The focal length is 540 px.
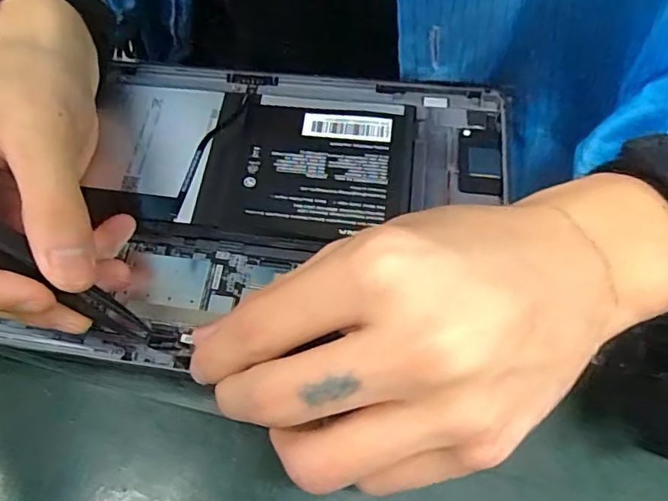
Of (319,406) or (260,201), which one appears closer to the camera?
(319,406)

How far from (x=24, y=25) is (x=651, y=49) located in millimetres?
252

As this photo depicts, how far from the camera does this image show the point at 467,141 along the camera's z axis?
0.907 ft

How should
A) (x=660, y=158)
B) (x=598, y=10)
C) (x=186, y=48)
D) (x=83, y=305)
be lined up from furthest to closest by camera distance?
(x=186, y=48) > (x=598, y=10) > (x=660, y=158) > (x=83, y=305)

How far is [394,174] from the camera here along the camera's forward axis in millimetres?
267

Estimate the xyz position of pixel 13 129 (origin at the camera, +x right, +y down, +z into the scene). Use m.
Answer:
(-0.112, -0.042, 0.178)

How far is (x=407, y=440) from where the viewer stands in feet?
0.491

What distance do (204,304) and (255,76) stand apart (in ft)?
0.440

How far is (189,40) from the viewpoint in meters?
0.340

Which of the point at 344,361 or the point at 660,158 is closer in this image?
the point at 344,361

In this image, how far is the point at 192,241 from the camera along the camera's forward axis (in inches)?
9.57

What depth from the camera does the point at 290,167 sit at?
0.267 meters

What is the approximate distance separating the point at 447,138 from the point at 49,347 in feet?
0.686

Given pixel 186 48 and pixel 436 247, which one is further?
pixel 186 48

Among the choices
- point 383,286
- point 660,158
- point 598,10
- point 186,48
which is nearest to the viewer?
point 383,286

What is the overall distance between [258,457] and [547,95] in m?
0.225

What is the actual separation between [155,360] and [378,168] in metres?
0.137

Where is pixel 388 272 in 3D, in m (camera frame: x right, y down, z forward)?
(0.013, 0.006, 0.144)

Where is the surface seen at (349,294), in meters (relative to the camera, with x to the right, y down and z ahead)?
(0.004, 0.012, 0.148)

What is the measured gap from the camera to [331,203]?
0.256m

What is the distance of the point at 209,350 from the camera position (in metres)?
0.181

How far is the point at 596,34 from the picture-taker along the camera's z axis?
0.864ft

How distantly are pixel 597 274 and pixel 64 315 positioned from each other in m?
0.176
